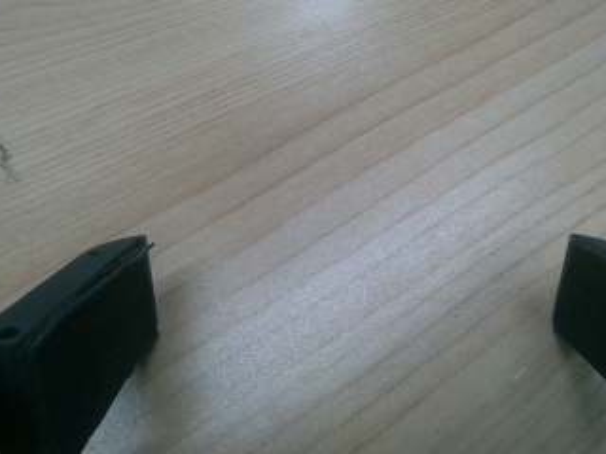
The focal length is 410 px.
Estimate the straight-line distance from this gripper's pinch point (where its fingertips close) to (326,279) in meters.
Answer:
0.015

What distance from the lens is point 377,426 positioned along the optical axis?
0.281ft

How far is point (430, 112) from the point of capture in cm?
12.3

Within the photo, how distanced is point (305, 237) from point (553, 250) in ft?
0.207

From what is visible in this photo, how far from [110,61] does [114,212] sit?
0.058 metres

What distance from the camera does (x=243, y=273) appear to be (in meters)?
0.101

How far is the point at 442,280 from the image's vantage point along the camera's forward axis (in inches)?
3.92

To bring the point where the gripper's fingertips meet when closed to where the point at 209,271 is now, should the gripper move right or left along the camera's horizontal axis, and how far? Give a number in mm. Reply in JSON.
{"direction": "left", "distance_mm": 36}

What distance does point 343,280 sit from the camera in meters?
0.100

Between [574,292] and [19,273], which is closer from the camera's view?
[574,292]

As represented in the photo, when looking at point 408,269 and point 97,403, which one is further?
point 408,269

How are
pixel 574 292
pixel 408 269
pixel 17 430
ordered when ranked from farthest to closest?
pixel 408 269, pixel 574 292, pixel 17 430

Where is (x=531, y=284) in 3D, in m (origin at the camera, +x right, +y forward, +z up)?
(0.056, 0.099, -0.014)

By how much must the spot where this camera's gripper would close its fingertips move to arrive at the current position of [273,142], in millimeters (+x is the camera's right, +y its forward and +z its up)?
(-21, 7, 31)

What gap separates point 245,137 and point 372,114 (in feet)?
0.126

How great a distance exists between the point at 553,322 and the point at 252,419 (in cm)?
7.2

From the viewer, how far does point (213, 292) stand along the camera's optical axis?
9.9 cm

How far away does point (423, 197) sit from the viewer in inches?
4.33

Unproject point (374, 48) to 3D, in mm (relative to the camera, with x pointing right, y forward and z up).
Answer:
(24, 136, 60)

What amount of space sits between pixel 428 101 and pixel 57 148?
4.38 inches

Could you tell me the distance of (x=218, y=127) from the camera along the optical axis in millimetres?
122

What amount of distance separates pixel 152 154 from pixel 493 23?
0.122 m

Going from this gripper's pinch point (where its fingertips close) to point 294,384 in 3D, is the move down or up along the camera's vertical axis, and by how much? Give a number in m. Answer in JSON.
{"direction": "down", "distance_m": 0.028}

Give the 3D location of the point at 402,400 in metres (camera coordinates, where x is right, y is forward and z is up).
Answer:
(0.021, 0.088, -0.037)

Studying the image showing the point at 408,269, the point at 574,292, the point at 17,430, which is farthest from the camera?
the point at 408,269

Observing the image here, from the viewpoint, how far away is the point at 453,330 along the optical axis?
0.309 feet

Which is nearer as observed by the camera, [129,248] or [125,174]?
[129,248]
